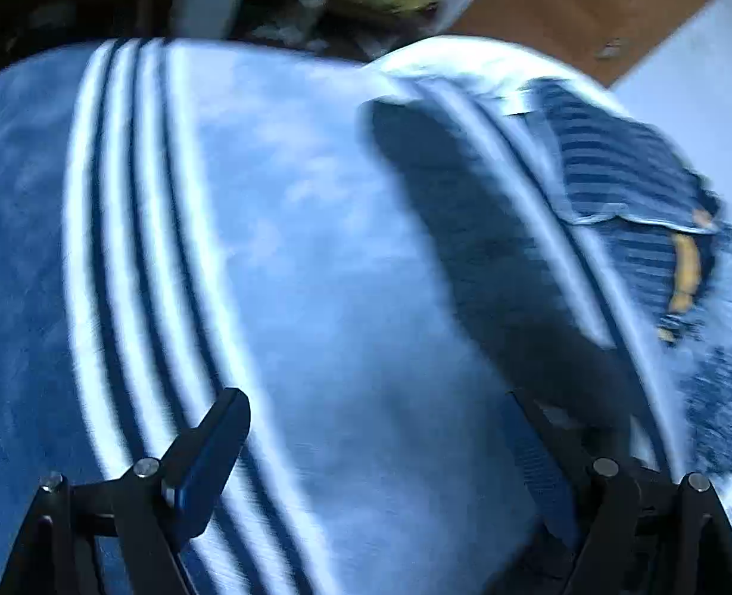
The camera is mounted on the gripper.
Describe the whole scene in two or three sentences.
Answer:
A two-jawed black gripper is open over soft blue fabric with white and dark navy stripes. A crumpled dark striped cloth with a yellowish patch lies at the upper right, and a dark shadow falls across the fabric. A brown surface and some dim clutter show along the top edge.
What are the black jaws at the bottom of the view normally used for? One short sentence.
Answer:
They close together to grasp and hold objects.
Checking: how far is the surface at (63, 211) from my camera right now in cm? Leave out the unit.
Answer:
14.9
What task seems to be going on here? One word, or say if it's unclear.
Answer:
Unclear
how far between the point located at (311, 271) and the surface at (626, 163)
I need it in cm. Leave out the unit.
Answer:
59.6
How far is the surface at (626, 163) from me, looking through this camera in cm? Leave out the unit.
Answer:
48.8
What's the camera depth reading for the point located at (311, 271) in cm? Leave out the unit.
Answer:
21.9
